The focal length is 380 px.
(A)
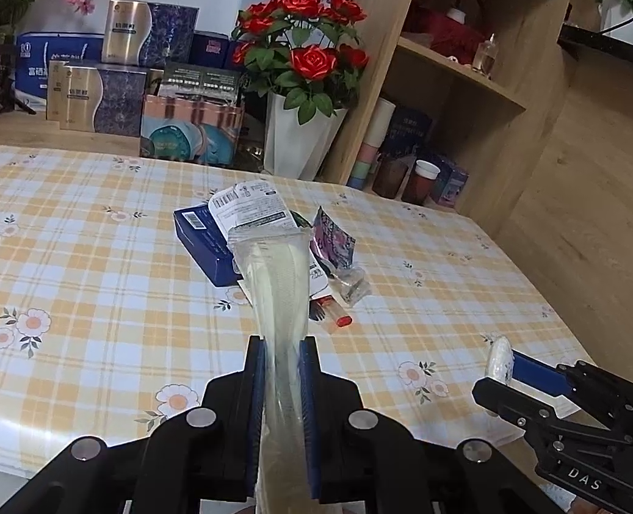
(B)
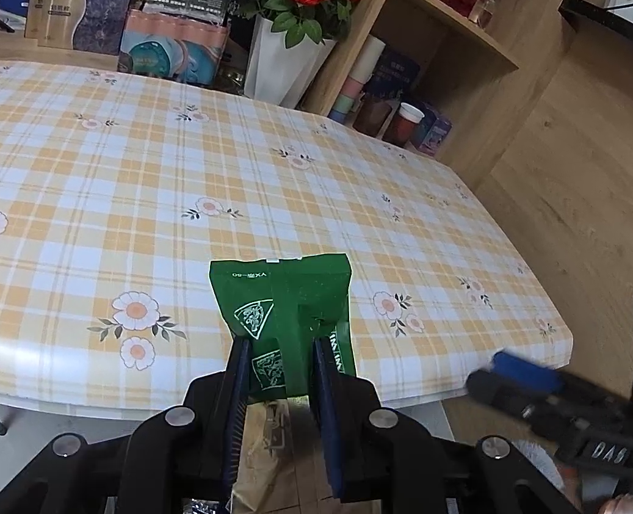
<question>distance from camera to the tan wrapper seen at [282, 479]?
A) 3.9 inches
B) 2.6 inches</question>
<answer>A)</answer>
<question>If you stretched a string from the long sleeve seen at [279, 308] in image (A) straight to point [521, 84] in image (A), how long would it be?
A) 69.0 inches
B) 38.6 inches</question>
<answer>B)</answer>
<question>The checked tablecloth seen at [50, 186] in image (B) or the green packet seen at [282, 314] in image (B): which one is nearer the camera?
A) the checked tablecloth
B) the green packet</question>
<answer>B)</answer>
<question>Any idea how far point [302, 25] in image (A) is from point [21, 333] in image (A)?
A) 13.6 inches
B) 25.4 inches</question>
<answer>B)</answer>
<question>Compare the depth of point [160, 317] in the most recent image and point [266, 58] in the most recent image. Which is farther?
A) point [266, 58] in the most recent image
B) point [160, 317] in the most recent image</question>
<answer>A)</answer>
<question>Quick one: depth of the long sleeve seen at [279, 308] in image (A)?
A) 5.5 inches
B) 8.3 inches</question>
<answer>A)</answer>
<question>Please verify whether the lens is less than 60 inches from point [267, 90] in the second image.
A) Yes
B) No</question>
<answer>A)</answer>
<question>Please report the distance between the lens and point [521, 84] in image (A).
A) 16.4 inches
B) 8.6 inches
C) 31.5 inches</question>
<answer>C)</answer>
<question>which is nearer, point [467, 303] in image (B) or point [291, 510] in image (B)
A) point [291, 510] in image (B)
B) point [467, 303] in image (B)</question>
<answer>A)</answer>
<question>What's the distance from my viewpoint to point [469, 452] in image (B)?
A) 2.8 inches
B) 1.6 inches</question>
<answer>A)</answer>
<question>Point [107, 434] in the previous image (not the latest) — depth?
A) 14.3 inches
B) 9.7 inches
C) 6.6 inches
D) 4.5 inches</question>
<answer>B)</answer>
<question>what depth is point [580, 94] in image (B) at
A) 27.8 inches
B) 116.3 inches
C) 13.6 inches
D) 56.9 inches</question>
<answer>A)</answer>
